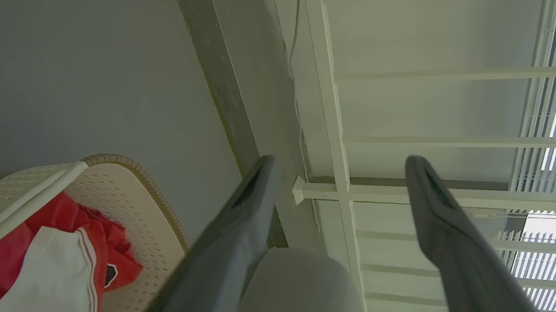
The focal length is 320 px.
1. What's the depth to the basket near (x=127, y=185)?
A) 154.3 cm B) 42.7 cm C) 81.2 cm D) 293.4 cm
B
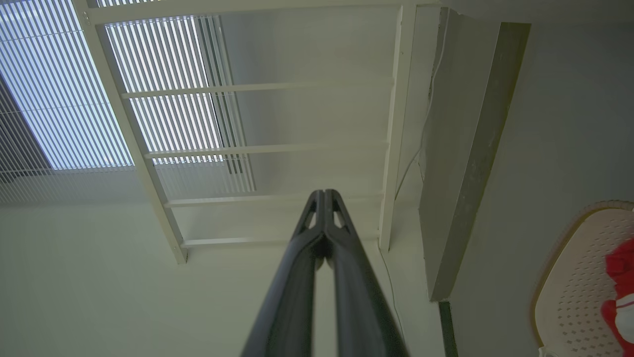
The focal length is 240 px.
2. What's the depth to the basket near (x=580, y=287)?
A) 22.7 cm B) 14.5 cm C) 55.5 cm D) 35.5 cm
D
